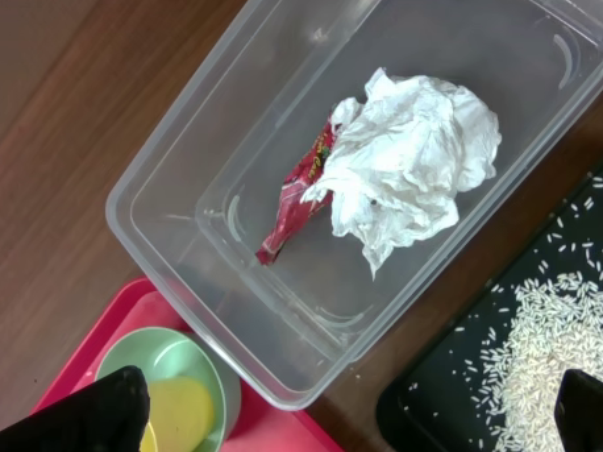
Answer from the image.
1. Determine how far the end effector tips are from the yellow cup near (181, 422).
approximately 0.255 metres
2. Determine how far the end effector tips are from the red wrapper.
approximately 0.242 metres
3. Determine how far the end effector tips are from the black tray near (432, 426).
approximately 0.250 metres
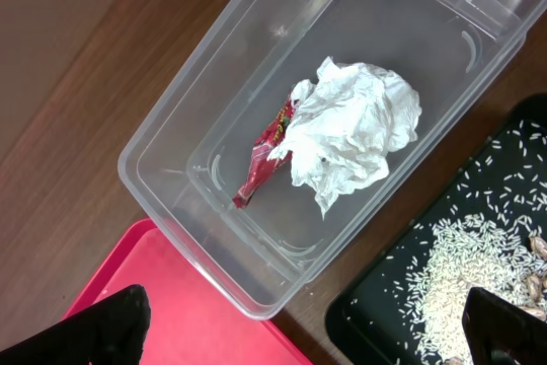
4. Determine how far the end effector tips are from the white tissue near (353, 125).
approximately 0.220 metres
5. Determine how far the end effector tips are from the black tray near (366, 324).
approximately 0.248 metres
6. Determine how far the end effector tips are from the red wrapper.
approximately 0.242 metres
